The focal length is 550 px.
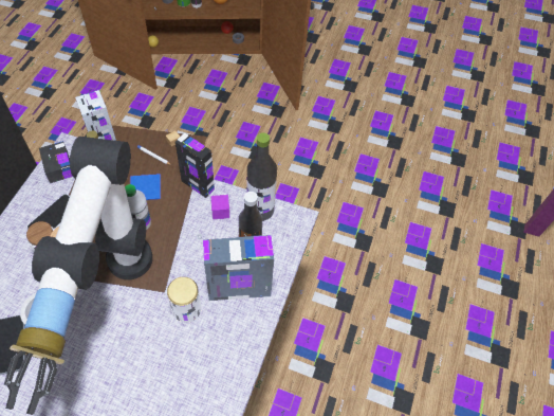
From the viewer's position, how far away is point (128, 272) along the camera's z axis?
135.5 cm

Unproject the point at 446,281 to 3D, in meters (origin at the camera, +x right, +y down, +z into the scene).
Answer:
(0.622, 0.271, 2.113)

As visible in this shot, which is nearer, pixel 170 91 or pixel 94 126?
pixel 94 126

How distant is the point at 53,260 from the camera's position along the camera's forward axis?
98.5 centimetres

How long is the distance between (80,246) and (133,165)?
2.026 ft

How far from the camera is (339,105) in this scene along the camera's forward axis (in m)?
2.594

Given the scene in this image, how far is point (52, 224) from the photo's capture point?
1.451 metres

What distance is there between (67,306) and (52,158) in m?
0.705

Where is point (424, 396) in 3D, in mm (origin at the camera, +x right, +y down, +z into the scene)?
(482, 622, 1869)

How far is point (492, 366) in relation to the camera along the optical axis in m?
1.940

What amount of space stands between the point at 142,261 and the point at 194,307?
0.668 ft

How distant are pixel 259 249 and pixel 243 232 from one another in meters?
0.132

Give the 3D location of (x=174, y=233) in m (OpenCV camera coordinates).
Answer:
(-0.278, 0.069, 1.466)

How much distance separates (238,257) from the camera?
121.3 cm

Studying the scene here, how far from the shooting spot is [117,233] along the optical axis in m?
1.245

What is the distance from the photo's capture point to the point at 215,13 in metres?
2.585

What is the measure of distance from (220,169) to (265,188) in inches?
39.54

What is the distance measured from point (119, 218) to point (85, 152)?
0.660 ft

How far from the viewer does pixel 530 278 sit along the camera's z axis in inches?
84.11
